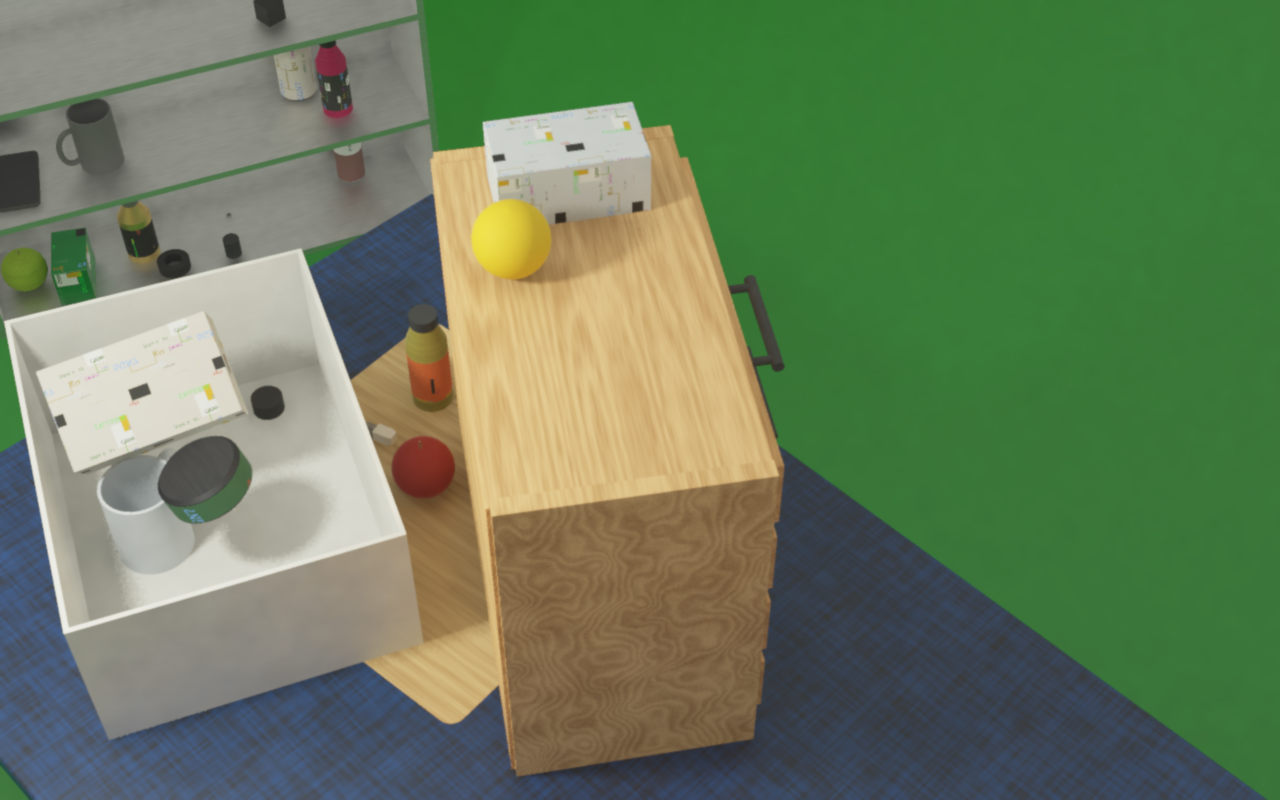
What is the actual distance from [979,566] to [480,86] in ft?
4.927

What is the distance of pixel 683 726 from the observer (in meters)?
1.550

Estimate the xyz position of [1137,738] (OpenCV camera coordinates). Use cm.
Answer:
(45.9, 31.2, 158.9)

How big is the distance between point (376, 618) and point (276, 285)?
0.402 m

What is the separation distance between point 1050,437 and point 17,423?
5.729 ft

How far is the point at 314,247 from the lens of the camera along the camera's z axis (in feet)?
10.499

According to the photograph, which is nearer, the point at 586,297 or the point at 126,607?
the point at 586,297

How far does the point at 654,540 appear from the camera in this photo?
134.0cm

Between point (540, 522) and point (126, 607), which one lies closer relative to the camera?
point (540, 522)

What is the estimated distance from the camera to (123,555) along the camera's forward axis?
169.9 centimetres

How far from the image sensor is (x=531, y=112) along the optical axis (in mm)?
3491

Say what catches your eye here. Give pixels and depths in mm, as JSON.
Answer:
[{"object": "mug", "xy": [147, 530], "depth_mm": 1659}, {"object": "box", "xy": [571, 162], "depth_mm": 1460}]

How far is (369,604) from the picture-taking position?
1585 mm

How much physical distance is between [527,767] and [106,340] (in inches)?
24.91

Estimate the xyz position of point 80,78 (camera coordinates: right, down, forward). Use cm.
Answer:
(-91.3, -52.4, 281.1)

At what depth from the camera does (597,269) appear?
1.463m

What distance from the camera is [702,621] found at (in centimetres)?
143.3

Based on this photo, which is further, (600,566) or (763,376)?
(763,376)
